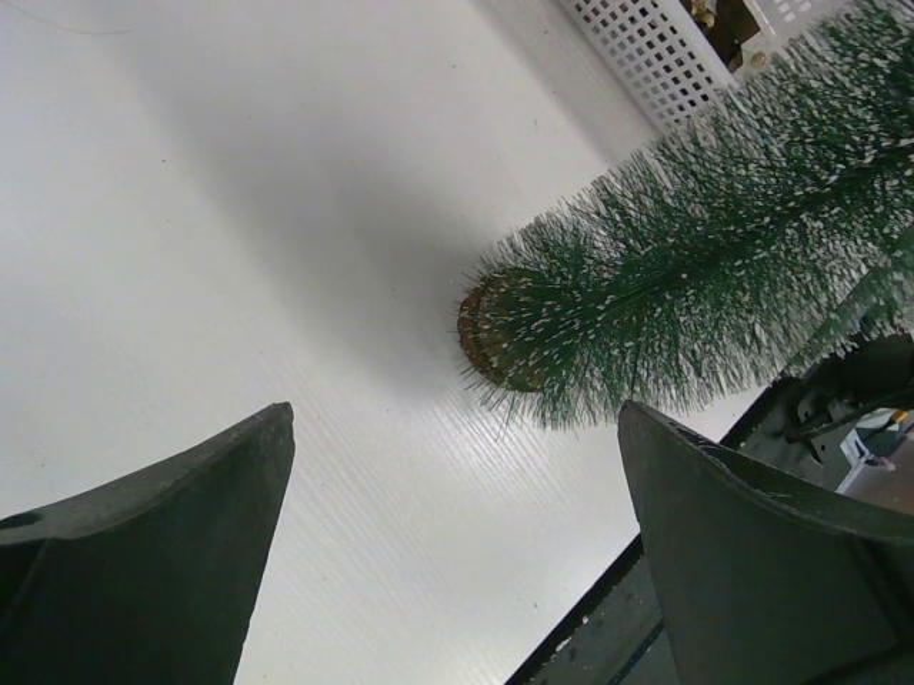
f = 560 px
Give the lateral move that would center the gripper on the white lattice basket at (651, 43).
Answer:
138 millimeters to the right
How much farther forward along the tool axis is the slim dark green bottle-brush tree than the fingertips?
Answer:
82 millimeters
distance left right from fingers to the slim dark green bottle-brush tree?
Answer:
106 millimeters to the right
how far ahead along the gripper direction is the white lattice basket
Answer:
333 millimeters
